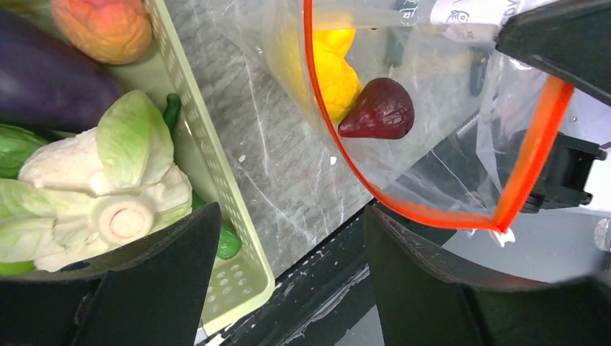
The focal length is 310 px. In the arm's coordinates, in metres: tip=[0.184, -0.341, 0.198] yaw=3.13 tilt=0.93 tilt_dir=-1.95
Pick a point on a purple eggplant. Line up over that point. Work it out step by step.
Purple eggplant: at (60, 91)
Where the gripper would land: (241, 191)
Offset right in the image ≈ -0.119 m
Offset up in the image ≈ 0.070 m
Image right, in the arm's axes = (cos(yaw), sin(yaw)) = (cos(3.13), sin(3.13)) = (-1.000, 0.012)
Image up, in the arm's axes = (-sin(yaw), cos(yaw)) = (-0.012, -1.000)
Move = offset right × image right + offset up × image up = -0.119 × (-1.000, 0.012) + 0.070 × (-0.012, -1.000) = (0.118, -0.071) m
New position = tip + move = (0.184, -0.341) + (0.118, -0.071) = (0.302, -0.412) m
Length of the move = √(0.118² + (-0.071)²) = 0.138 m
Lined up before the move (within 0.02 m)? 0.138 ≥ 0.02, so no
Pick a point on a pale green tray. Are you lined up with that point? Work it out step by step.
Pale green tray: at (241, 288)
Where the gripper would land: (241, 191)
Offset right in the image ≈ 0.005 m
Offset up in the image ≈ -0.087 m
Image right, in the arm's axes = (cos(yaw), sin(yaw)) = (cos(3.13), sin(3.13)) = (-1.000, 0.012)
Image up, in the arm's axes = (-sin(yaw), cos(yaw)) = (-0.012, -1.000)
Move = offset right × image right + offset up × image up = 0.005 × (-1.000, 0.012) + (-0.087) × (-0.012, -1.000) = (-0.004, 0.087) m
New position = tip + move = (0.184, -0.341) + (-0.004, 0.087) = (0.180, -0.254) m
Length of the move = √((-0.004)² + 0.087²) = 0.087 m
Lined up (within 0.02 m)? 0.087 ≥ 0.02, so no
